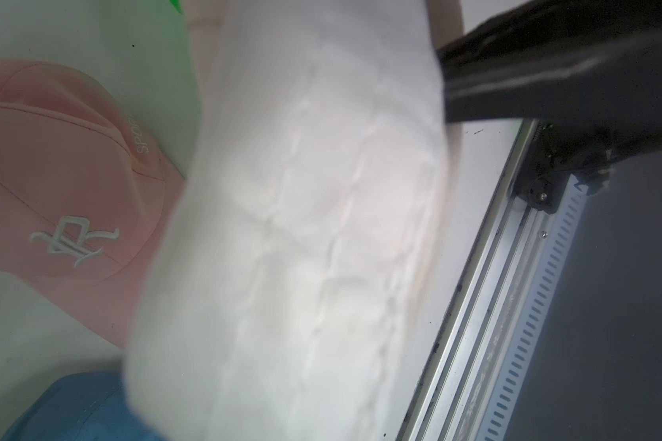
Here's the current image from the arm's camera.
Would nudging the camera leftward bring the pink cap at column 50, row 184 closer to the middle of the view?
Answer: yes
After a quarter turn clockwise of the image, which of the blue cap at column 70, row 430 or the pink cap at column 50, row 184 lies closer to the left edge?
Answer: the blue cap
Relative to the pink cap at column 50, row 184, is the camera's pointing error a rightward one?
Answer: yes
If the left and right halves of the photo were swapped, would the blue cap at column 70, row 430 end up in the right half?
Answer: yes
